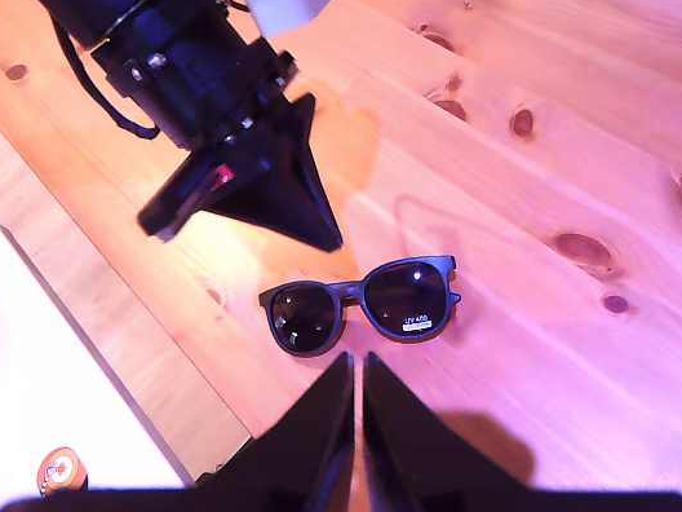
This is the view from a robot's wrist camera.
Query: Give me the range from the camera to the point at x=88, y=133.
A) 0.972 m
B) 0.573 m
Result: B
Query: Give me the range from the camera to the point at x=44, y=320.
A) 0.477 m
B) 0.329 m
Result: A
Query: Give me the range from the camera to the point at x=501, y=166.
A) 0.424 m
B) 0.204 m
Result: A
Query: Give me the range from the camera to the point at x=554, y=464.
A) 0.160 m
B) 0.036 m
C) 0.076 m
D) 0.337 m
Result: D
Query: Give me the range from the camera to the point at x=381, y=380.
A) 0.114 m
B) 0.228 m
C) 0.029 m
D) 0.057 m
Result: A
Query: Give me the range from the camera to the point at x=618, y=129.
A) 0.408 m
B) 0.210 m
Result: A
